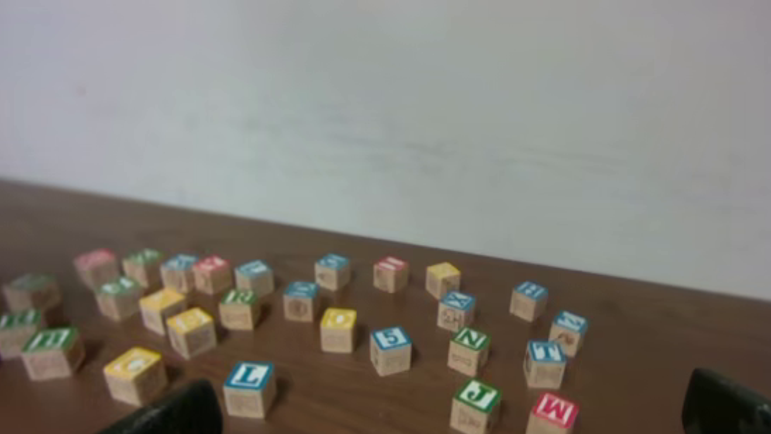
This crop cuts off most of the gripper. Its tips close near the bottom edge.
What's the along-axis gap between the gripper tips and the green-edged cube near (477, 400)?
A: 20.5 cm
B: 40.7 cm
A
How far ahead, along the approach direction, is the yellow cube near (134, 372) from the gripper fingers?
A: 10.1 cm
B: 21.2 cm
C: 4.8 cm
B
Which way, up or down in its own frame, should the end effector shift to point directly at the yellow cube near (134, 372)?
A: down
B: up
A
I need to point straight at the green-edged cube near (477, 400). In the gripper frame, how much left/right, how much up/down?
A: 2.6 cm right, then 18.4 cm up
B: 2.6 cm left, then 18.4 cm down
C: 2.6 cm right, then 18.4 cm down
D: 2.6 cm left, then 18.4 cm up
C
